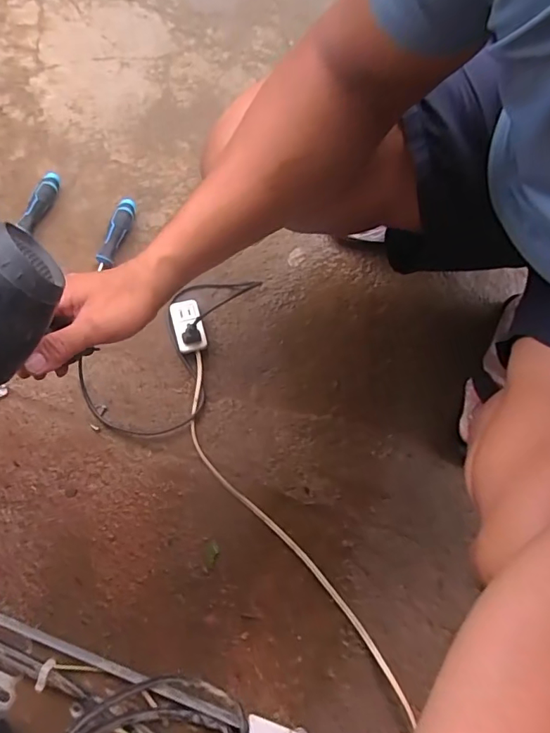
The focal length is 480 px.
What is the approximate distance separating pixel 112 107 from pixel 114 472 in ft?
2.06

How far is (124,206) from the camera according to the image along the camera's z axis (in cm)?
73.0

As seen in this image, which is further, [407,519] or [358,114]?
[407,519]

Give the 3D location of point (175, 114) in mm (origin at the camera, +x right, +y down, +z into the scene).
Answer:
(-182, -446, 813)

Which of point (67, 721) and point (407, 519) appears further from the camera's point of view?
point (407, 519)

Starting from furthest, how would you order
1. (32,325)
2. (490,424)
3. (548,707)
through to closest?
(490,424), (548,707), (32,325)

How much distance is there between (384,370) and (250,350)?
0.673ft

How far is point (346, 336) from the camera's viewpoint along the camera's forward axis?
787mm

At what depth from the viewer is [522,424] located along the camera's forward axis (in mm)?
463

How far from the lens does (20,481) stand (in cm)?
65.3

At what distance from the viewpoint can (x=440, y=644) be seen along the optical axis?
27.44 inches

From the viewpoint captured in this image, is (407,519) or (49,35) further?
(49,35)

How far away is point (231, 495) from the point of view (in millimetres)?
696

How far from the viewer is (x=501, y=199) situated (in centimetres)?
47.3

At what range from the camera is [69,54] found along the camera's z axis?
802 millimetres

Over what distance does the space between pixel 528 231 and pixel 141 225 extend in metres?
0.55

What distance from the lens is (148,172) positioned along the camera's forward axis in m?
0.79

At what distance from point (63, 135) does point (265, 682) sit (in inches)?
35.76

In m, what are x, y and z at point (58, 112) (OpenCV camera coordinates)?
(-0.390, -0.454, 0.781)

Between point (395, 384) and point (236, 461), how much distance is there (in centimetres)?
27.0

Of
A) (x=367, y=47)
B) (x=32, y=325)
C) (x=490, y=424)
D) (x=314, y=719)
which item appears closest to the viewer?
(x=32, y=325)

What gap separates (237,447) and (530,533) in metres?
0.39

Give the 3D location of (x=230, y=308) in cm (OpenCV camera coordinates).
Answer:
(-8.0, -9.4, 76.0)
